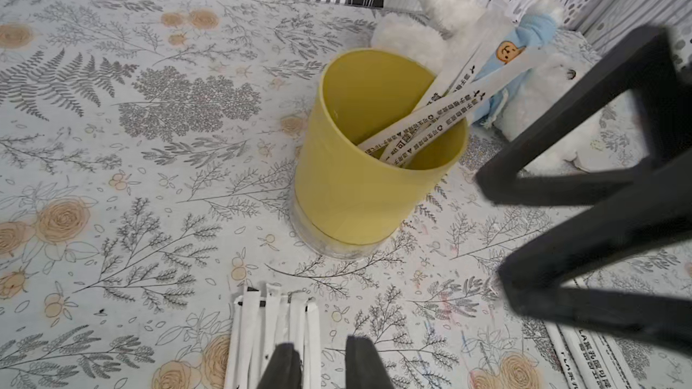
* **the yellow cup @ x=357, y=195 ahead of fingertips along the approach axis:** 15.7 centimeters.
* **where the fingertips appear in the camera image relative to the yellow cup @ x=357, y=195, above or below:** Below.
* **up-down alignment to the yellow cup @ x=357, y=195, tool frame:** Down 5.9 centimeters.
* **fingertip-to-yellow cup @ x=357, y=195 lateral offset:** Right 2.8 centimeters.
